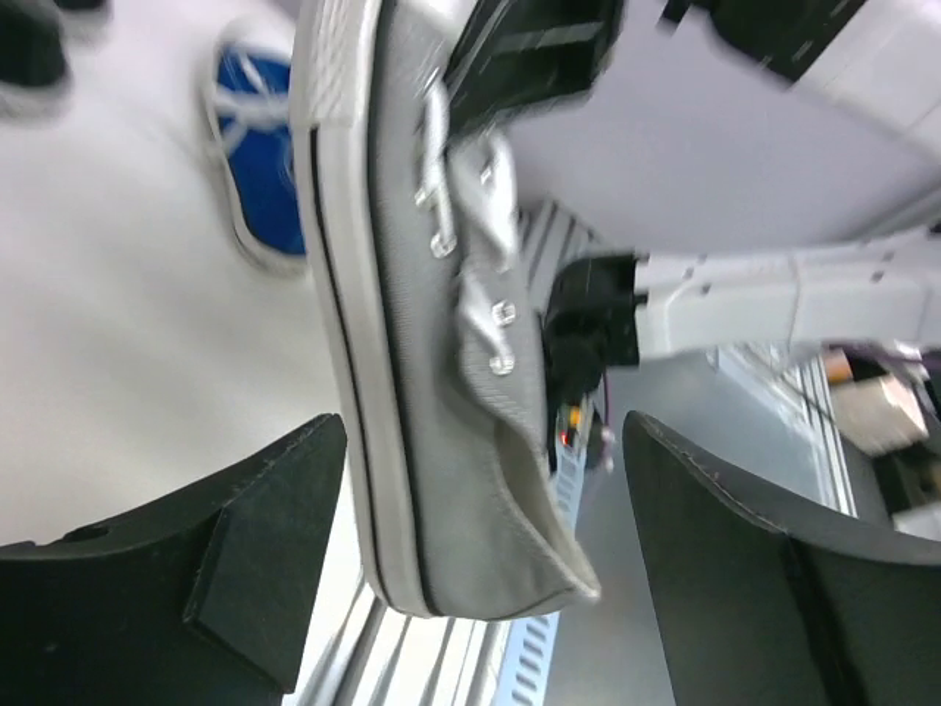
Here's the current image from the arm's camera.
Q: pointing line of jaws within 5.1 cm of the grey shoe at (406,216)
(yes/no)
A: yes
Q: Along the gripper's pointing direction, how far is the fingertip plane from the grey shoe at (406,216)? Roughly is fine.
A: Approximately 5 cm.
